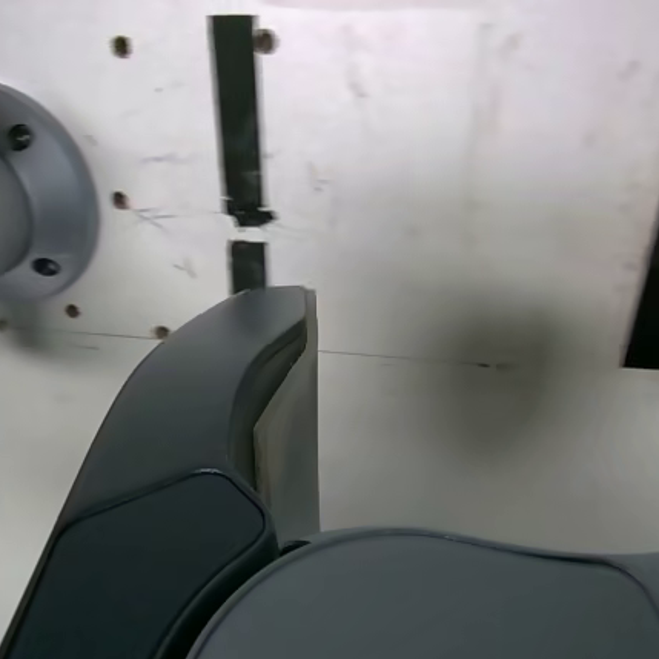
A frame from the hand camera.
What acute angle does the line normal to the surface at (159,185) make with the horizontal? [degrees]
Approximately 90 deg
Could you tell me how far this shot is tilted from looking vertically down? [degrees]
Approximately 24 deg
